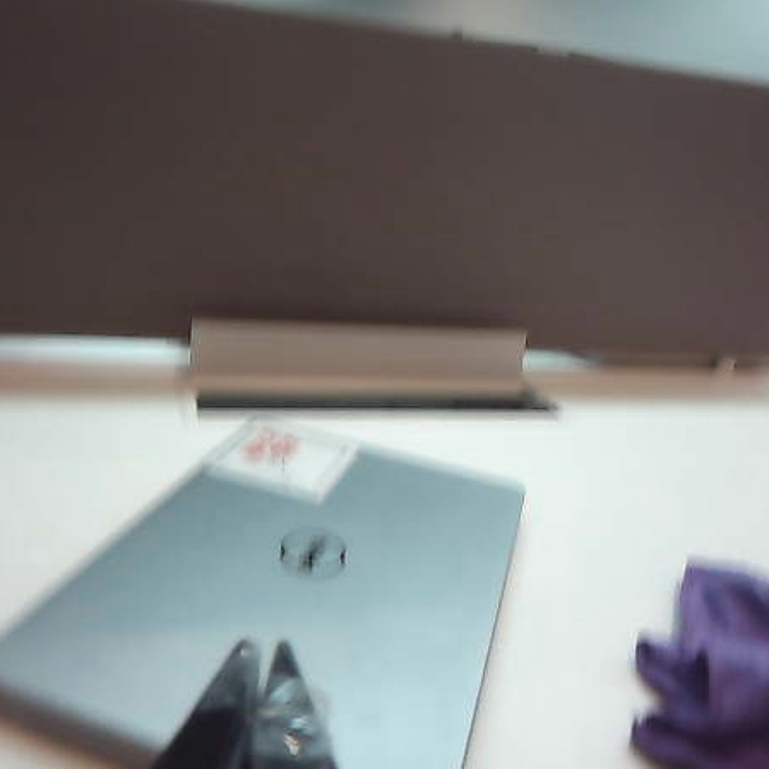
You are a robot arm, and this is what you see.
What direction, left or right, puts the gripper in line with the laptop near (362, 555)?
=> right
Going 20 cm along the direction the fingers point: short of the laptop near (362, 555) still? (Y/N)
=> Y
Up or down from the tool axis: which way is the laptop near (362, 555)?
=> down
